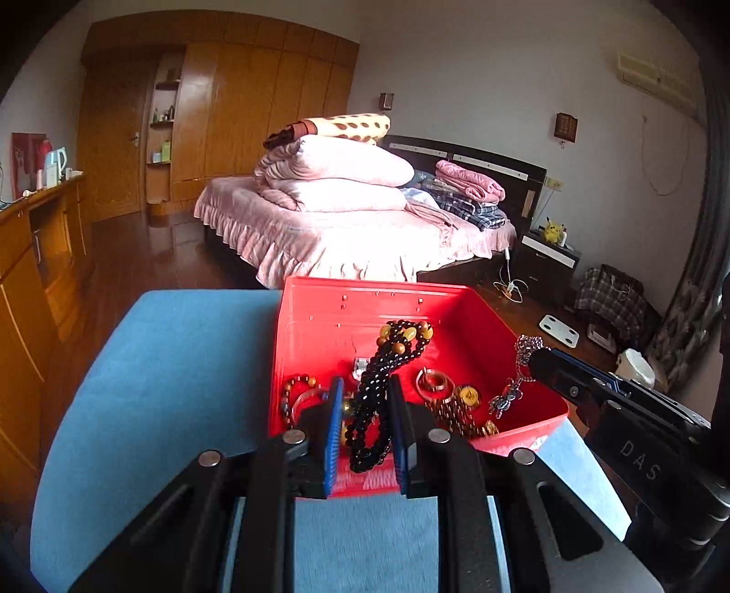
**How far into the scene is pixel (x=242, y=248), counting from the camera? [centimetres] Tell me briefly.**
Pixel (x=242, y=248) sits 121.3cm from the camera.

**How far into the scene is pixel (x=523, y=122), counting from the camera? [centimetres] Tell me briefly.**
Pixel (x=523, y=122) sits 177.9cm from the camera.

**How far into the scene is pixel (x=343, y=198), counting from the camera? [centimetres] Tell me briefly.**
Pixel (x=343, y=198) sits 110.2cm from the camera.

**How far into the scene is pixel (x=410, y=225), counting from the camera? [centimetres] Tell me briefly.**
Pixel (x=410, y=225) sits 120.5cm from the camera.

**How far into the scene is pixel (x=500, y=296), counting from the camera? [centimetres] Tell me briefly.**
Pixel (x=500, y=296) sits 183.6cm from the camera.

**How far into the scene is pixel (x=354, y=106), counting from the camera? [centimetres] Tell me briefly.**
Pixel (x=354, y=106) sits 307.7cm from the camera.

